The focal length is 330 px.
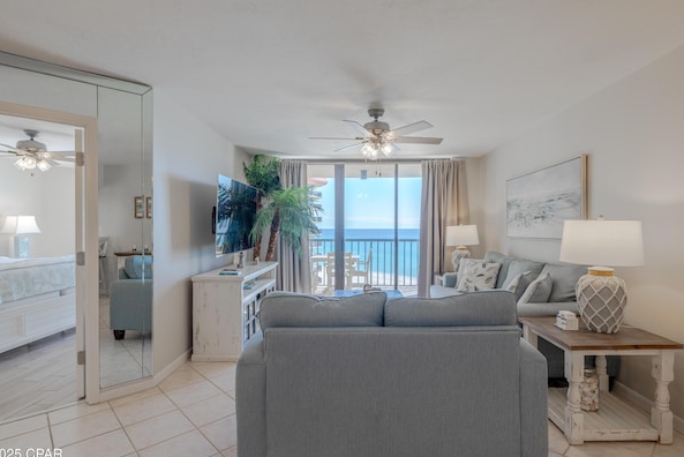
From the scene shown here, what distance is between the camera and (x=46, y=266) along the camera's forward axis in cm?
368

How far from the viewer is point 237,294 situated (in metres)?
3.23

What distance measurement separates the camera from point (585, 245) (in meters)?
2.10

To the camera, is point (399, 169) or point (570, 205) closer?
point (570, 205)

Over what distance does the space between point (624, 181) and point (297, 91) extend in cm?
265

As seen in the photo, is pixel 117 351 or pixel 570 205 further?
pixel 570 205

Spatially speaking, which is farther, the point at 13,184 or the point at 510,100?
the point at 13,184

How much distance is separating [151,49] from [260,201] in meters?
2.81

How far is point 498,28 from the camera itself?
1845mm

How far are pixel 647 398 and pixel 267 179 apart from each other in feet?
14.6

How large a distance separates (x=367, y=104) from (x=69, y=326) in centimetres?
414

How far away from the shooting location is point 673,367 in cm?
192

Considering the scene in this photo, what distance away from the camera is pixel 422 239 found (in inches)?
209

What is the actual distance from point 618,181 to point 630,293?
0.86 meters

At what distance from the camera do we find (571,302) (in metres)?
2.66

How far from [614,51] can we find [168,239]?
3591mm

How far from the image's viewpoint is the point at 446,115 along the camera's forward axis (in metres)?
3.37

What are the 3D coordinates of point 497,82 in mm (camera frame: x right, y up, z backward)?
(1209, 1130, -2563)

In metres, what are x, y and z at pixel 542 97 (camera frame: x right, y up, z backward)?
(1.75, 1.14, -2.87)

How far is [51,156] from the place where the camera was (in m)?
3.30

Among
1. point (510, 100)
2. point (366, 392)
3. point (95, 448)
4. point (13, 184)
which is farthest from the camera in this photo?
point (13, 184)

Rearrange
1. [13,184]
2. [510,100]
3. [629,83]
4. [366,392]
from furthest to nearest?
[13,184]
[510,100]
[629,83]
[366,392]

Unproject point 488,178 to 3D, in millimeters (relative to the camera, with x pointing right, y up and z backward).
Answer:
(2217, 756, -4993)
